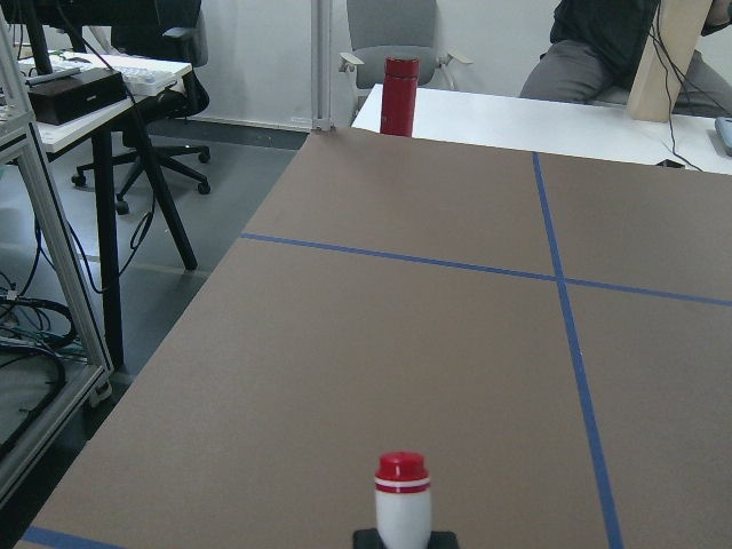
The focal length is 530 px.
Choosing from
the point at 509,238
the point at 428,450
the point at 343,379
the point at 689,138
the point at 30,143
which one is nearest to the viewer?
the point at 428,450

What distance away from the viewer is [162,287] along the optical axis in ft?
6.282

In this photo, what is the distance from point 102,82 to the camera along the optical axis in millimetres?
1295

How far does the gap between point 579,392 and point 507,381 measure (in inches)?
2.57

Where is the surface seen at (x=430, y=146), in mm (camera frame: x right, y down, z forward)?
(113, -228, 933)

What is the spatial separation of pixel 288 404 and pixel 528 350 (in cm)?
24.2

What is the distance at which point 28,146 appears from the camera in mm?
1077

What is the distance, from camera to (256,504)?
0.386m

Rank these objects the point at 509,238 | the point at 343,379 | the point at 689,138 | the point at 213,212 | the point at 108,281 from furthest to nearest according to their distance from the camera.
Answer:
1. the point at 213,212
2. the point at 108,281
3. the point at 689,138
4. the point at 509,238
5. the point at 343,379

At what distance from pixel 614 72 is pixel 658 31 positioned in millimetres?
316

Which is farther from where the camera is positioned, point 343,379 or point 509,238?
point 509,238

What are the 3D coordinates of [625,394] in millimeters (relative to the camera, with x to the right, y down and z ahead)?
(239, 108, 489)

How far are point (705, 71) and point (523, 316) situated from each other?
1.418 m

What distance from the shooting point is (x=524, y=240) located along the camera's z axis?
69.5 cm

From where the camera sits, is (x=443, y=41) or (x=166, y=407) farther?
(x=443, y=41)

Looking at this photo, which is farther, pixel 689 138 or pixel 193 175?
pixel 193 175

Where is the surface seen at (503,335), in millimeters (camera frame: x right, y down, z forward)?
(141, 61, 545)

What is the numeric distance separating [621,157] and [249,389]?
3.516 feet

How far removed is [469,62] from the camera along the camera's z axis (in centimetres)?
237.5

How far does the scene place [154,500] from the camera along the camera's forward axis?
1.260ft

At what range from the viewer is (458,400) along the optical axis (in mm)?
474

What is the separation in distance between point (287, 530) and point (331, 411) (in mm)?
108

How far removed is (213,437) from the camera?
430 millimetres
